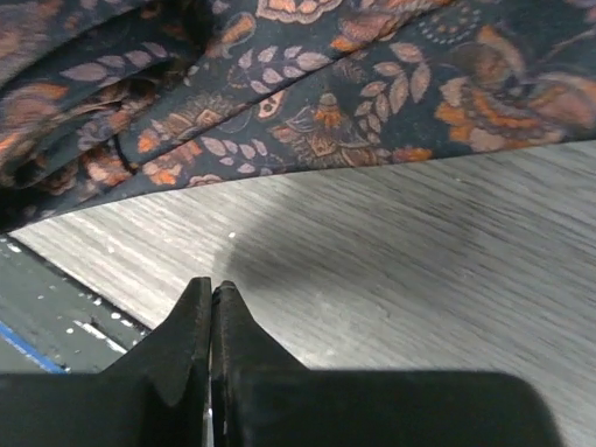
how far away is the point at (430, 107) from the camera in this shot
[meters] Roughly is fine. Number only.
0.10
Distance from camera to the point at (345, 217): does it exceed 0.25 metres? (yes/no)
no
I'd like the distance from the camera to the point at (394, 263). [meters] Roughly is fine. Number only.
0.13
